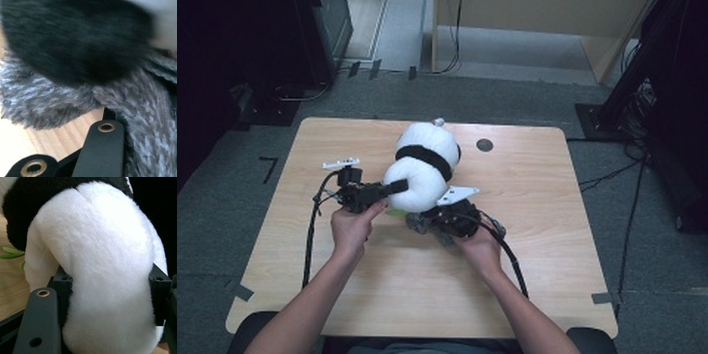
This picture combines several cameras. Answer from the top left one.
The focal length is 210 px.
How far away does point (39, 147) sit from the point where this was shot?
Roughly 14 cm.
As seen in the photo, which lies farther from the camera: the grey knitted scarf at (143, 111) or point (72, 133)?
It's point (72, 133).
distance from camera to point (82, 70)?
About 7 cm from the camera.
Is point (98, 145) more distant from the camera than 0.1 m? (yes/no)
No
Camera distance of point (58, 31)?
About 7 cm from the camera.
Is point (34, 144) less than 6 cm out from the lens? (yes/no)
No
